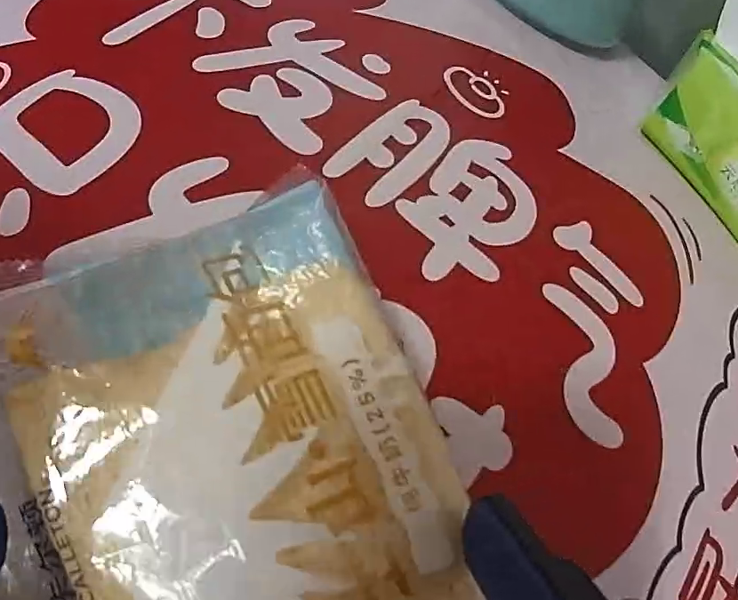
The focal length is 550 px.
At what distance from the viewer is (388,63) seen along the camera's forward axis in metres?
0.225

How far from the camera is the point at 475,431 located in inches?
6.12

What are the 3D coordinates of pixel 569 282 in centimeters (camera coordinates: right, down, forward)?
(7.6, -0.7, 19.6)

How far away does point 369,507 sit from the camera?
106 mm

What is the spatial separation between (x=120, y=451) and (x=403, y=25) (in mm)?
234

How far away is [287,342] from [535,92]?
20.6 cm

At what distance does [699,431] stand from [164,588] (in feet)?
0.667

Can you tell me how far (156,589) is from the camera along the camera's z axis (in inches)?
3.33

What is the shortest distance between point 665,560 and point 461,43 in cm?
24.3

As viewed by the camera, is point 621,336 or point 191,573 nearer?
point 191,573

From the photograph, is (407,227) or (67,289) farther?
(407,227)

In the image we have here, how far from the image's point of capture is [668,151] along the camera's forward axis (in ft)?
0.868

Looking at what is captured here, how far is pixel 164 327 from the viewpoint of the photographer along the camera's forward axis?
109 mm

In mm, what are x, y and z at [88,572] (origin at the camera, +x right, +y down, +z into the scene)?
(-50, 52, 83)

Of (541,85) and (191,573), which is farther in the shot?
(541,85)

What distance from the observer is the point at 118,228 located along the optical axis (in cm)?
14.9

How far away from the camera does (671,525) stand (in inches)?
6.51

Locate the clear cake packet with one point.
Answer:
(234, 484)
